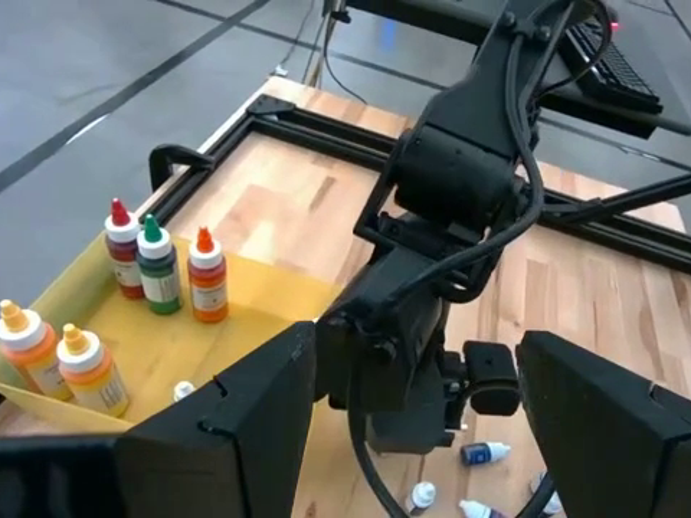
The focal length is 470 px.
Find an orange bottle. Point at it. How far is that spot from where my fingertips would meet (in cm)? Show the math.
Where the fingertips would meet: at (423, 344), depth ≈ 11.0 cm
Orange bottle: at (208, 259), depth ≈ 41.8 cm
Forward = object depth − fingertip depth = 41.8 − 11.0 = 30.8 cm
Right of the fingertips ≈ -16.4 cm
Down from the fingertips ≈ -2.2 cm
Straight-line distance = √(forward² + right² + down²) = √(30.8² + (-16.4)² + (-2.2)²) = 35.0 cm
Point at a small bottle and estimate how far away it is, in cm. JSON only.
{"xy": [25, 333], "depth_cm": 32.7}
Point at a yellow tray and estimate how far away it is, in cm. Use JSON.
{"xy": [169, 347], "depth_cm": 45.3}
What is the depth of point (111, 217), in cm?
41.5
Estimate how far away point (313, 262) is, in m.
0.566
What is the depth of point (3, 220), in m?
1.561
